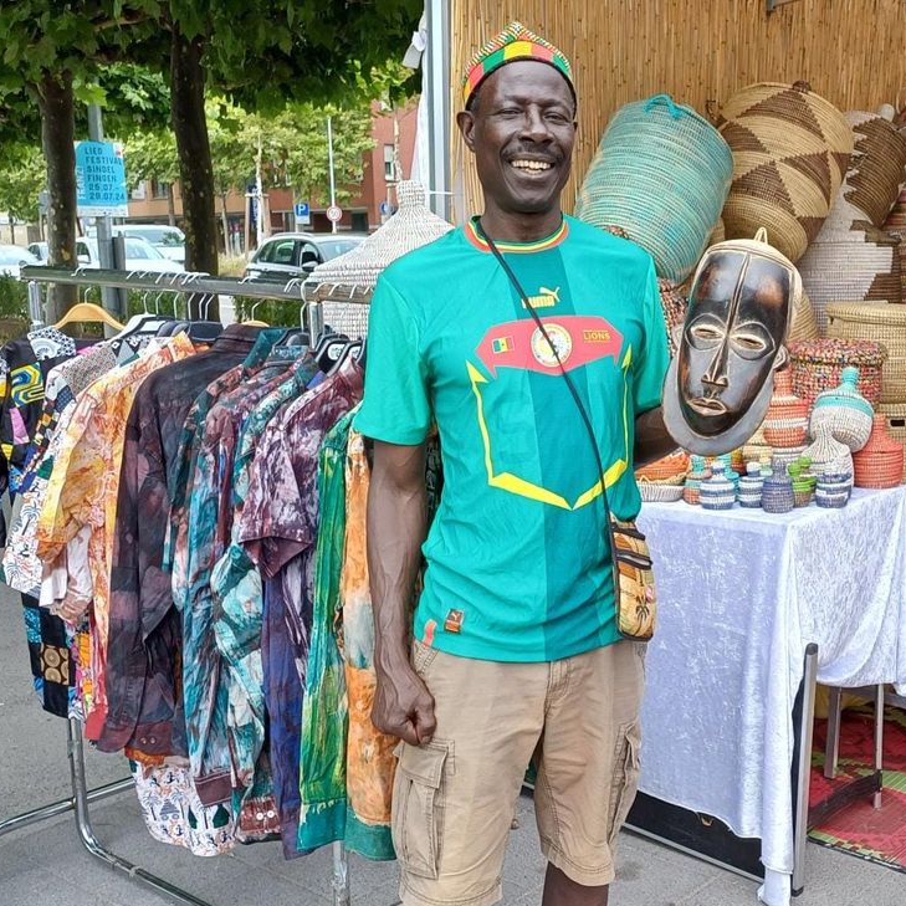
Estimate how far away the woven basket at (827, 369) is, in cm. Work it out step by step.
Opposite edges: (789, 372), (882, 372)
True span ≈ 26.2 cm
Apparent span = 882 − 789 = 93 px
Focal length ≈ 1220 px
Depth = focal length × true span ÷ apparent span = 1220 × 26.2 ÷ 93 = 343.7 cm
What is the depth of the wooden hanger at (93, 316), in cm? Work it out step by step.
Opposite edges: (53, 323), (124, 327)
True span ≈ 17.3 cm
Apparent span = √((124 − 53)² + (327 − 323)²) = 71 px
Depth = focal length × true span ÷ apparent span = 1220 × 17.3 ÷ 71 = 297.3 cm
